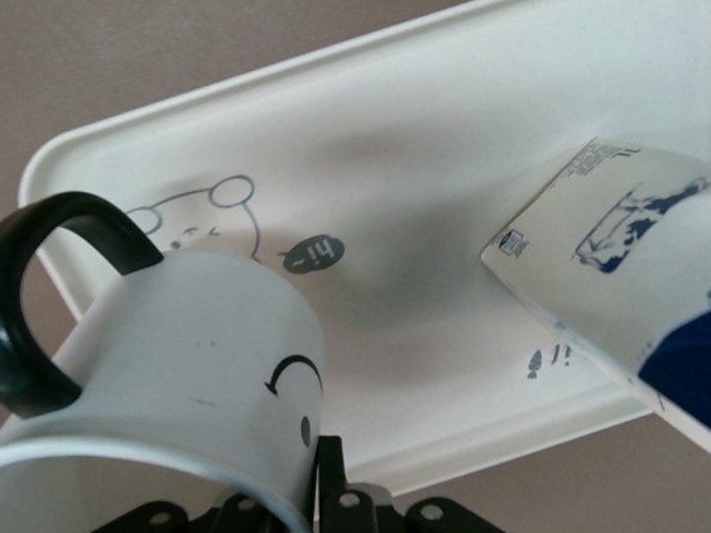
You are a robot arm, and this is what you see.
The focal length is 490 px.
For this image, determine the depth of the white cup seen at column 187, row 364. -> 0.116 m
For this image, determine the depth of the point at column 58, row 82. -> 0.184 m
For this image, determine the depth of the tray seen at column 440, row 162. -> 0.213 m
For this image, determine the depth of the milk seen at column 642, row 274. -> 0.143 m
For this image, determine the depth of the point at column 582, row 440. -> 0.282 m
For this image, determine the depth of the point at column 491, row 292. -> 0.239 m
